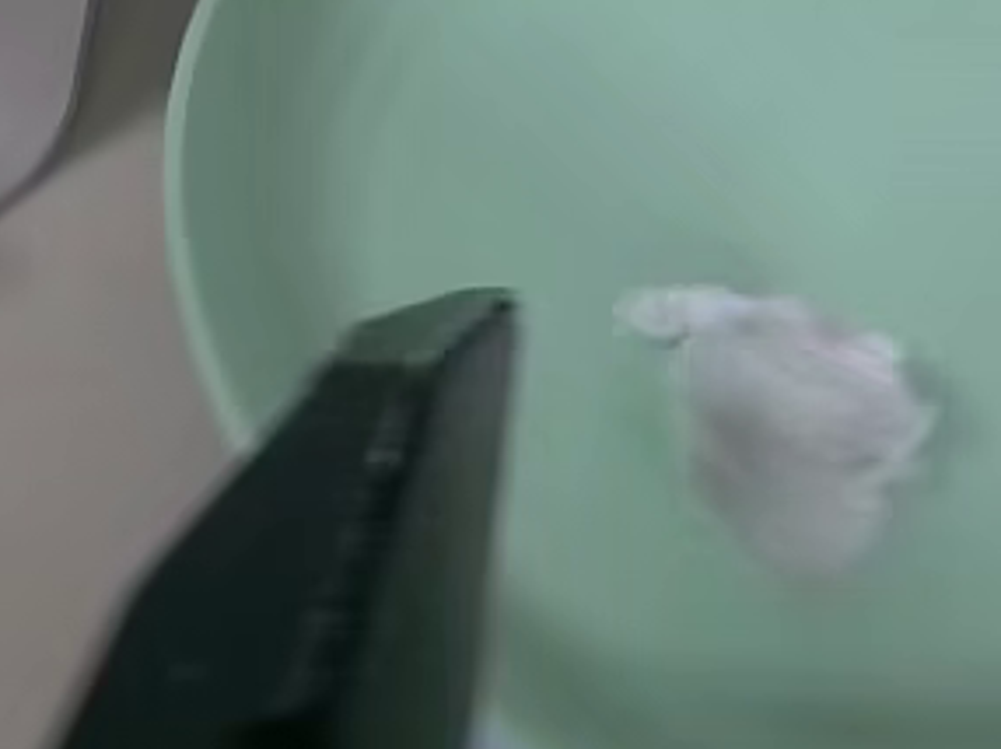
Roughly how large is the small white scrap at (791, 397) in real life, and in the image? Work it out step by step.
True size ≈ 3.9 cm
Endpoints: (744, 295), (864, 552)
Size in pixels = √((864 − 744)² + (552 − 295)²) = 284 px
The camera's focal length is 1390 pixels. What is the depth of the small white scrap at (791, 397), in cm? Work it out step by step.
Distance = focal length × true size ÷ size in pixels = 1390 × 3.9 ÷ 284 = 19.1 cm
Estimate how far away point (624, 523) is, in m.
0.177
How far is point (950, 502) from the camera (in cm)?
18.9
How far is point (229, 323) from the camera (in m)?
0.161
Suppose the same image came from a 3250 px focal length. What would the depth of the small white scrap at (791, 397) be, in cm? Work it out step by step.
Distance = focal length × true size ÷ size in pixels = 3250 × 3.9 ÷ 284 = 44.6 cm
